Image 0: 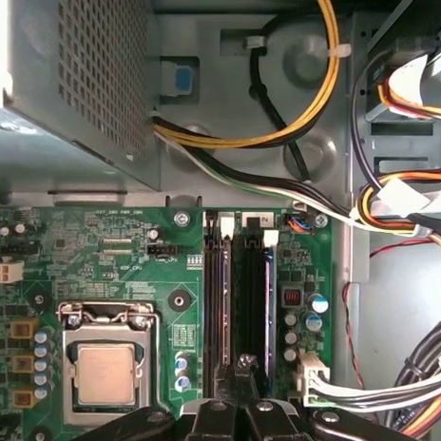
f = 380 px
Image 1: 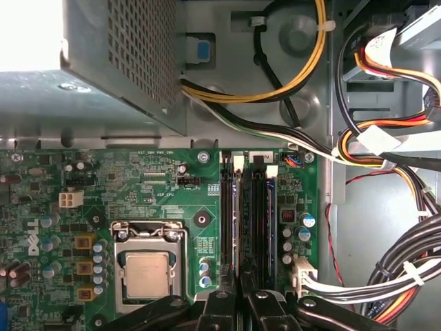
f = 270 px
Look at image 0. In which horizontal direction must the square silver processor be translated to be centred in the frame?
right

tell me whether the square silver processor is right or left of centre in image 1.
left

